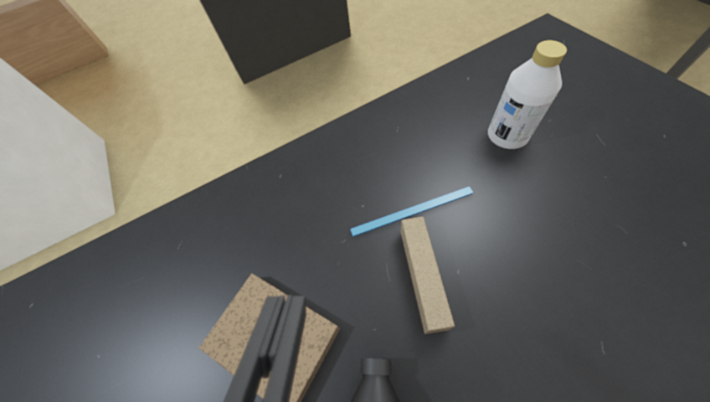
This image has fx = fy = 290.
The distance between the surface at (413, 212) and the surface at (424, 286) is 0.11 m.
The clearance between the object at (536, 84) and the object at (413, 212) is 0.09 m.
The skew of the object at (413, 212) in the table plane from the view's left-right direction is 19°.
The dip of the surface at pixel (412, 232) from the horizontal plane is 0°.
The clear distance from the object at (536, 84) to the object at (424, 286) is 0.18 m.
